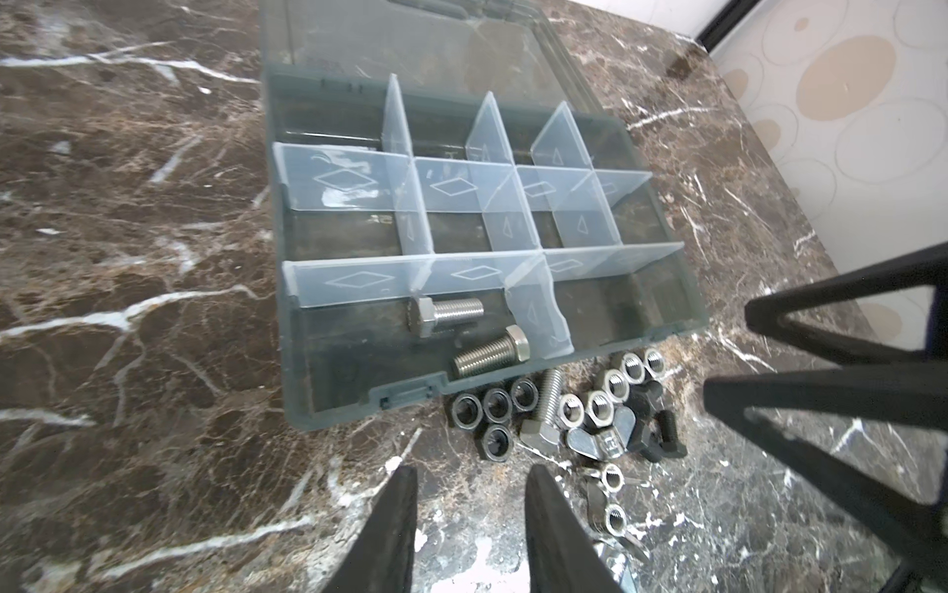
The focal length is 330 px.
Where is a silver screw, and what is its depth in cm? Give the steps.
Location: (508, 351)
Edge pixels: (453, 360), (527, 340)
Size in the image = √((527 - 453)² + (360 - 340)²) = 77 px
Physical size ≈ 4.9 cm
Depth = focal length · physical size / size in the image = 330 · 4.9 / 77 = 21.0 cm
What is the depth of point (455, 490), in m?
0.20
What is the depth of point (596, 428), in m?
0.24
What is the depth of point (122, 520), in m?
0.15
